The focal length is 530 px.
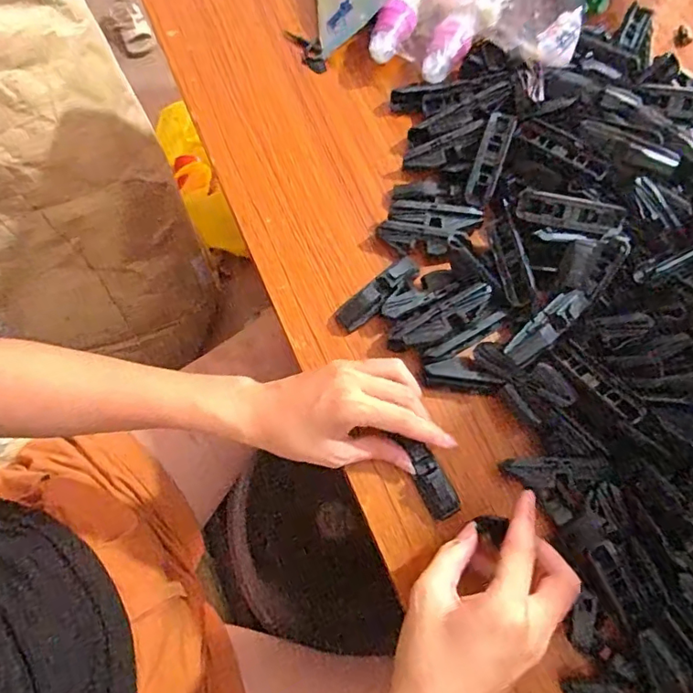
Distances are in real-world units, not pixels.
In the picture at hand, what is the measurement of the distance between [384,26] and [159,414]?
357 mm

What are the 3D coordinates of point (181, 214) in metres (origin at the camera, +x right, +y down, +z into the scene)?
(-0.249, -0.199, 0.794)

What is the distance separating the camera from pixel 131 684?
0.414 meters

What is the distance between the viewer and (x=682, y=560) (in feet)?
1.071

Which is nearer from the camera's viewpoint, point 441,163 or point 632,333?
point 632,333

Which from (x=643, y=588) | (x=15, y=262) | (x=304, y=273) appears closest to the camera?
(x=643, y=588)

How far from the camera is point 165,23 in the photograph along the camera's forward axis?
0.472 metres

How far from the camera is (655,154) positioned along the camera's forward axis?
378 millimetres

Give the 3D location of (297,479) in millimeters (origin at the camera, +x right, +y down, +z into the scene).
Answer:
(-58, 158, 624)

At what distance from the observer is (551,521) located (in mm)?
356

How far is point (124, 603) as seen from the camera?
1.424 feet

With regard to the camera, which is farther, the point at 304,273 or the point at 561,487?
the point at 304,273

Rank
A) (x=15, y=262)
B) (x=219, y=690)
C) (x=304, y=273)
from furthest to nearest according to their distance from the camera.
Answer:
1. (x=15, y=262)
2. (x=219, y=690)
3. (x=304, y=273)

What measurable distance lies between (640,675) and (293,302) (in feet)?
1.092

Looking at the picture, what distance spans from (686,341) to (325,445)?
0.245m

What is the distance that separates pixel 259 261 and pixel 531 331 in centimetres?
20.9

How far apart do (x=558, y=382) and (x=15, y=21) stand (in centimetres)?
62.5

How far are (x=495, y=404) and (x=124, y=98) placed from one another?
594 millimetres

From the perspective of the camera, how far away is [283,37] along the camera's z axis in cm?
46.7

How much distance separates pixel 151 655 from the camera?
0.433 m

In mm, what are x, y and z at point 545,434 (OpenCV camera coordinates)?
(137, 61, 362)

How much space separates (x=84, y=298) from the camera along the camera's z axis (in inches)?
32.24

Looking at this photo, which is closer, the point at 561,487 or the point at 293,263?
the point at 561,487
